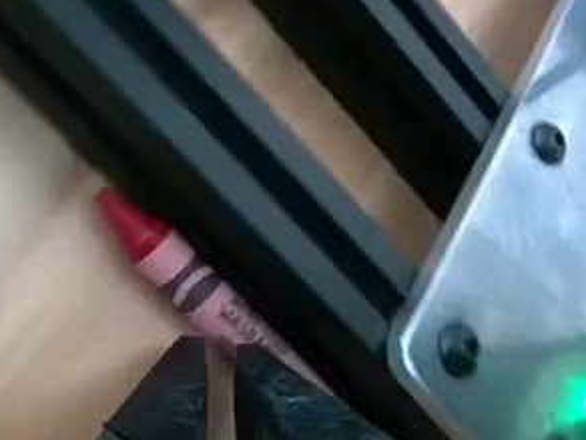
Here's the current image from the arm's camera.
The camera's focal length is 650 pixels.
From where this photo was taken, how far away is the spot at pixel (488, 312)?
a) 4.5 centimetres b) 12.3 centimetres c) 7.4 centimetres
b
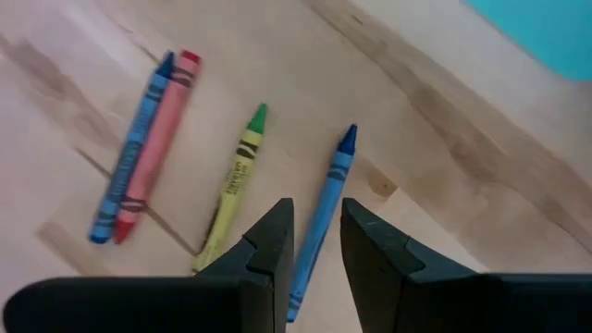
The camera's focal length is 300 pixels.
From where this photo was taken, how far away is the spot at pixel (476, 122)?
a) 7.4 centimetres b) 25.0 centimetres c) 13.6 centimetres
c
